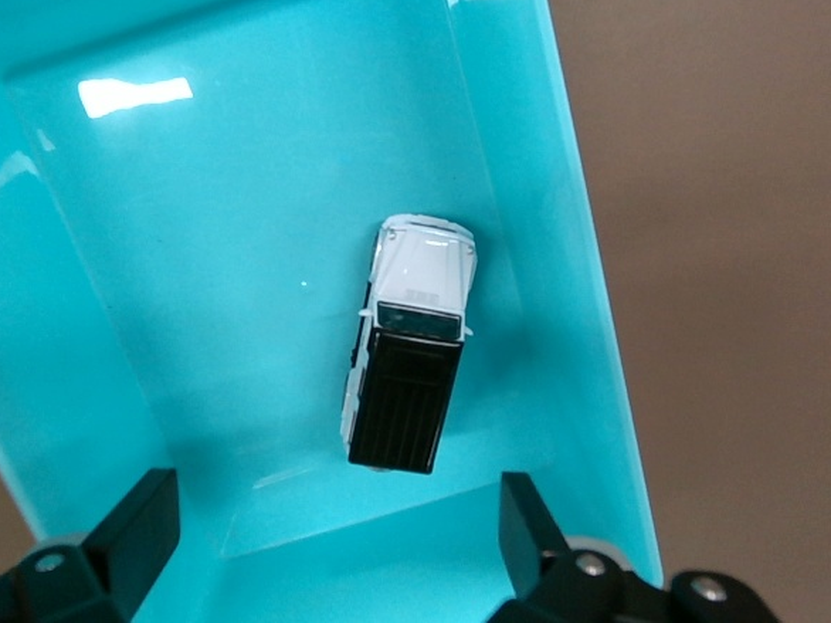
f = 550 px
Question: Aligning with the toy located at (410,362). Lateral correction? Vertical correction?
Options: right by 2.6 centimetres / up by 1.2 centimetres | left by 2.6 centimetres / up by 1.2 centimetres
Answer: right by 2.6 centimetres / up by 1.2 centimetres

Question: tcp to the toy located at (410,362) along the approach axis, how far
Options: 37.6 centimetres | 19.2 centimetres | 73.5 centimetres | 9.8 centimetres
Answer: 9.8 centimetres

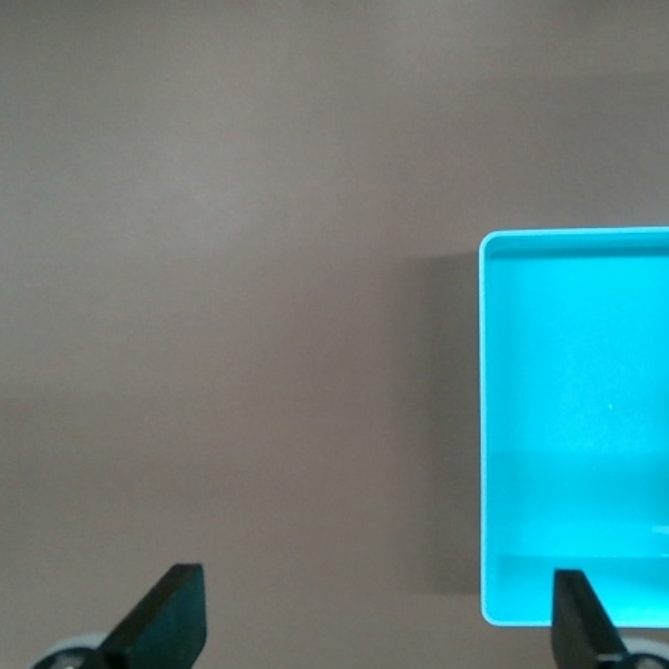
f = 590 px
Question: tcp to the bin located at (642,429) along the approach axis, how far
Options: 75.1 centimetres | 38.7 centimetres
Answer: 38.7 centimetres

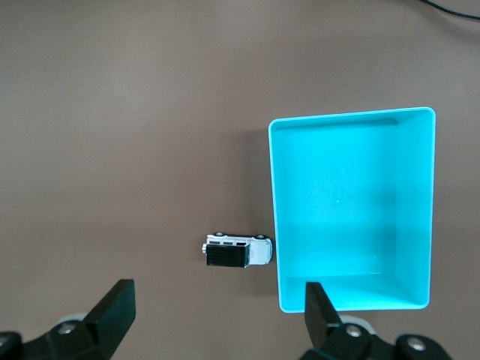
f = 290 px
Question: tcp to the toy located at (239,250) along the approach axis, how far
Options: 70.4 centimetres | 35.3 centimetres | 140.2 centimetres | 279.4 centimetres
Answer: 35.3 centimetres

